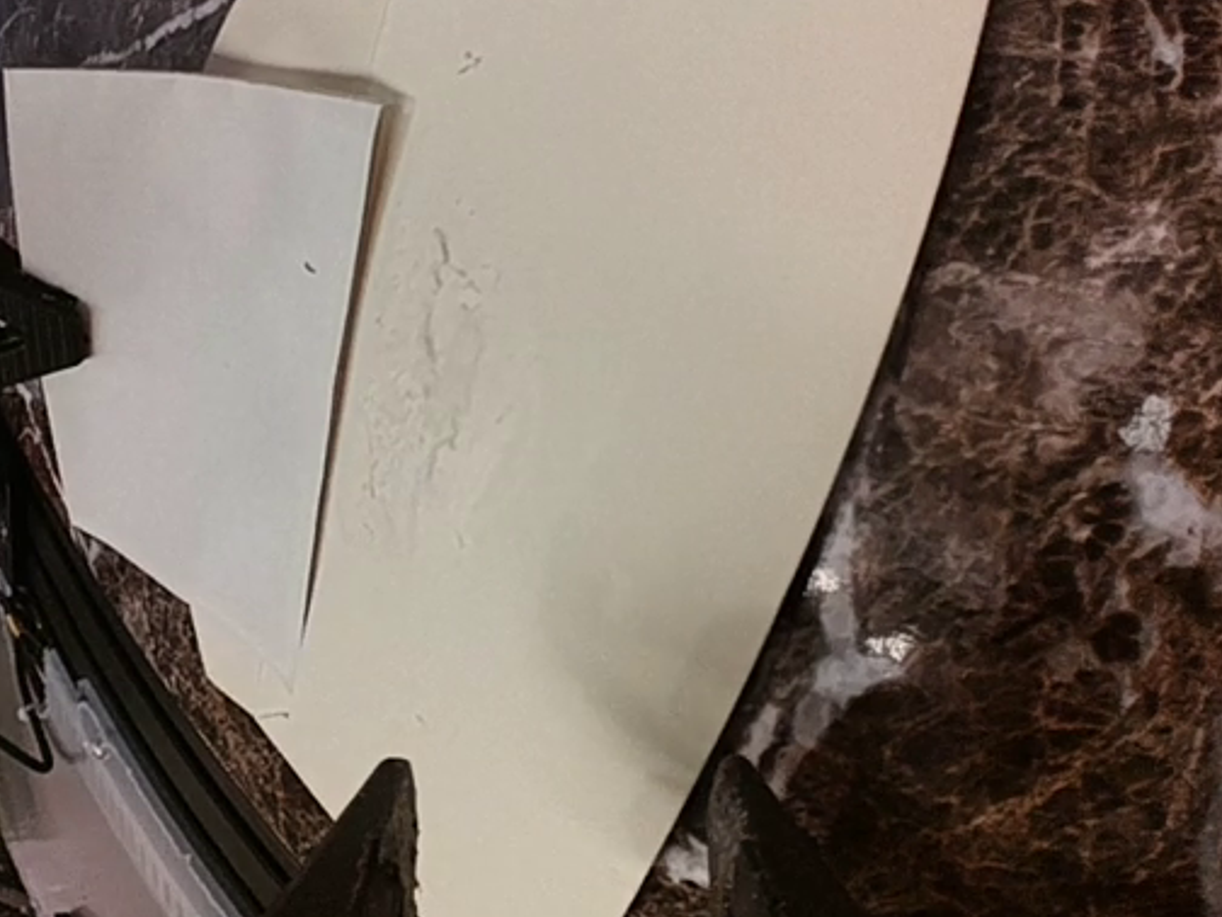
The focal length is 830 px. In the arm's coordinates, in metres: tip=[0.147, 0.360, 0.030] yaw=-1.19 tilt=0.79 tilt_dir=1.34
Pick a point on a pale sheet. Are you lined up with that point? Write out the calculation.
Pale sheet: pixel (190, 202)
Going straight down, the gripper lands at: (659, 736)
Gap right in the picture ≈ -0.102 m
Gap up in the picture ≈ 0.086 m
Picture right, in the arm's axes = (cos(yaw), sin(yaw)) = (cos(-1.19), sin(-1.19)) = (0.372, -0.928)
Picture up, in the arm's axes = (-sin(yaw), cos(yaw)) = (0.928, 0.372)
Move = gap right × picture right + gap up × picture up = -0.102 × (0.372, -0.928) + 0.086 × (0.928, 0.372) = (0.042, 0.127) m
New position = tip + move = (0.147, 0.360) + (0.042, 0.127) = (0.189, 0.487) m
Length of the move = √(0.042² + 0.127²) = 0.134 m
Lined up (within 0.02 m)? 0.134 ≥ 0.02, so no
